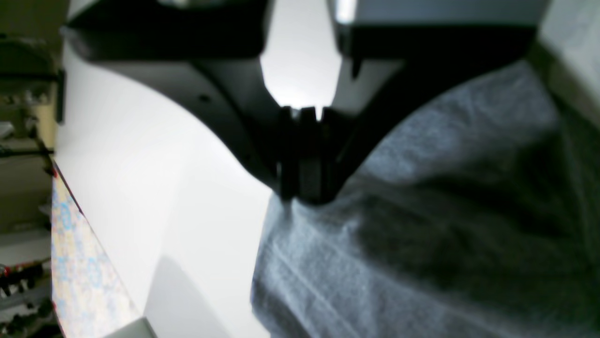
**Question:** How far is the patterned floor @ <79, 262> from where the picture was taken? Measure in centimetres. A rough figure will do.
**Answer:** 67cm.

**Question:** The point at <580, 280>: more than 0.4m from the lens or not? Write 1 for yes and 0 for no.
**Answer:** 0

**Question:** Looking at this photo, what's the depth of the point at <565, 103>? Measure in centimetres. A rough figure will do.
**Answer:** 15cm.

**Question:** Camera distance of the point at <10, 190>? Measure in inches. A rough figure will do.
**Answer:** 71in.

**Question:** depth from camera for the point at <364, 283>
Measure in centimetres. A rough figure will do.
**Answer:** 23cm.

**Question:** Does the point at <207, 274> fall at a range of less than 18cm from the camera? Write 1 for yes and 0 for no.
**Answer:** 0

